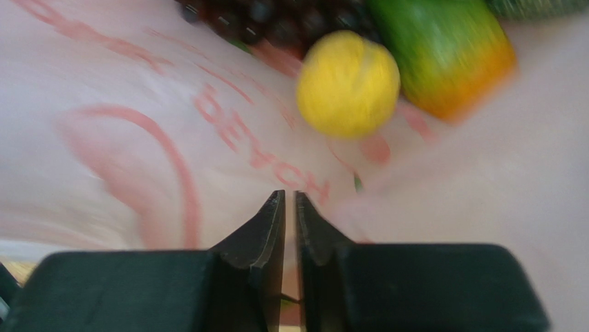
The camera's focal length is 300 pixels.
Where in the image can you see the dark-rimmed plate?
No dark-rimmed plate in view, so I can't say.
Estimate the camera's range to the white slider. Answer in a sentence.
I can't answer that: there isn't a white slider in the photo.
How far is the green-and-orange fruit at pixel column 442, row 55 away from the spot at column 121, row 163? Tell me briefly.
Roughly 23.1 centimetres in a straight line.
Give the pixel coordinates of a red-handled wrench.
I can't answer that: there isn't a red-handled wrench in the photo.
Determine the distance from the lemon at pixel column 348, row 84 to the spot at column 85, row 85. Tell me briefly.
Around 19.6 centimetres.
Tell me how far into the scene the spot at column 249, row 84 sits, measured from the camera. Tell me briefly.
Approximately 21.8 centimetres.
